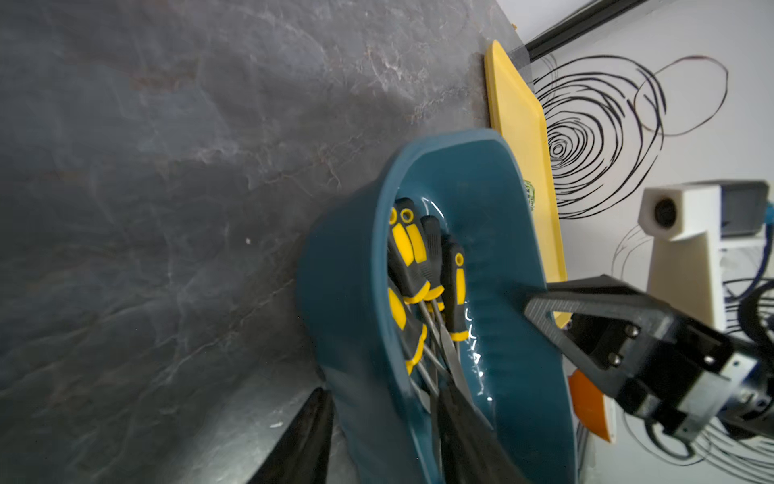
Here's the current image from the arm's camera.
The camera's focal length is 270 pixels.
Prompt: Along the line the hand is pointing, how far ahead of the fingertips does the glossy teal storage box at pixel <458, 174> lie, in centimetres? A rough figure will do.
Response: About 12 centimetres.

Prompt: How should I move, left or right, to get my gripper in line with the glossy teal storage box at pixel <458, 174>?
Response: Right, that's it.

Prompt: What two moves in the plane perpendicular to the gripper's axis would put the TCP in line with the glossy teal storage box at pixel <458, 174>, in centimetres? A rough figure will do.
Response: Shift 5 centimetres to the right and 5 centimetres up.

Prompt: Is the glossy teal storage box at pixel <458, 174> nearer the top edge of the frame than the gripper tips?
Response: Yes.

